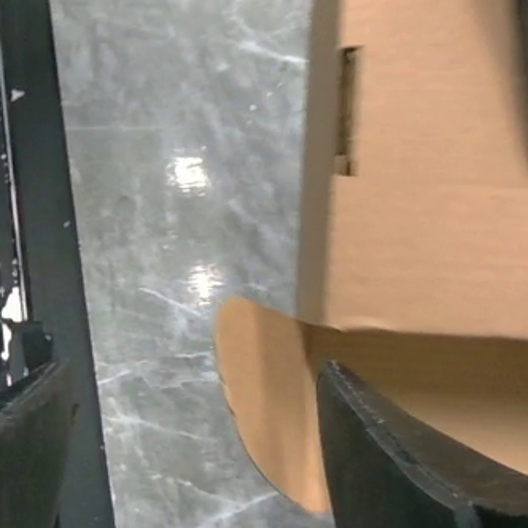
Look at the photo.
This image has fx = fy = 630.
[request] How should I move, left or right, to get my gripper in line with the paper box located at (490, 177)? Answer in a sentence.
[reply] The paper box located at (490, 177) is positioned to the gripper's right.
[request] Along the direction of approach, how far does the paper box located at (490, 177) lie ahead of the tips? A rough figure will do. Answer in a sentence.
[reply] The paper box located at (490, 177) lies ahead of the gripper tips, along the gripper axis, by 3 cm.
